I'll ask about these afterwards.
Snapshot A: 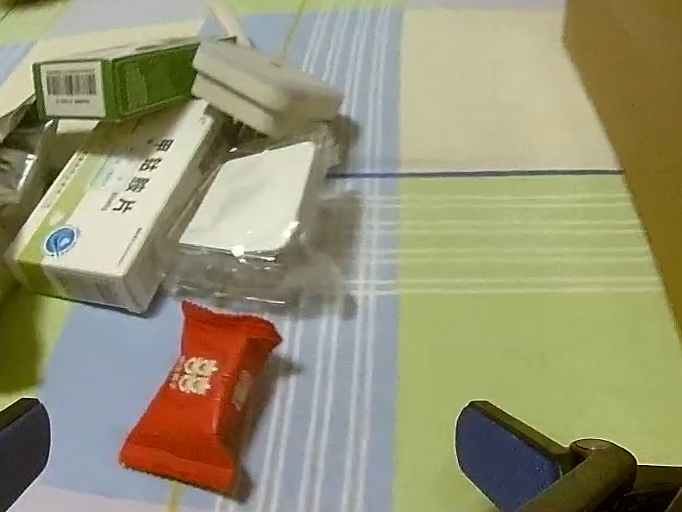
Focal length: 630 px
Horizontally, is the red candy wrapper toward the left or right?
left

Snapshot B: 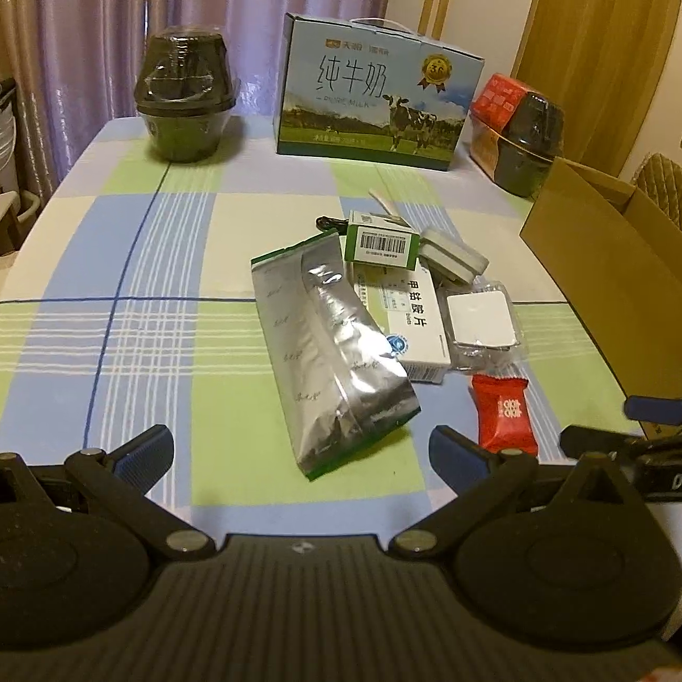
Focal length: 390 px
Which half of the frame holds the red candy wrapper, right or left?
right

